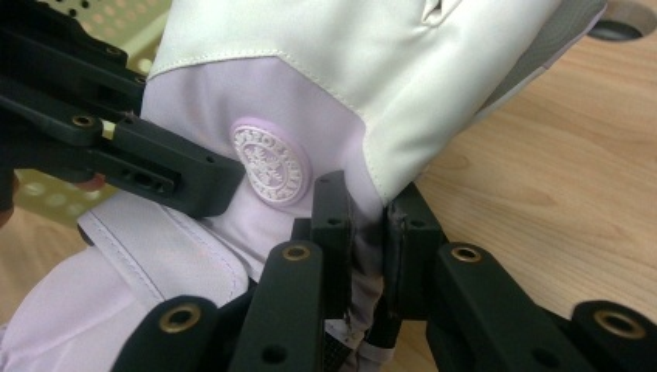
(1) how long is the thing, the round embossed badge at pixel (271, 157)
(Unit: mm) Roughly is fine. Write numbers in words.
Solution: twenty-five millimetres
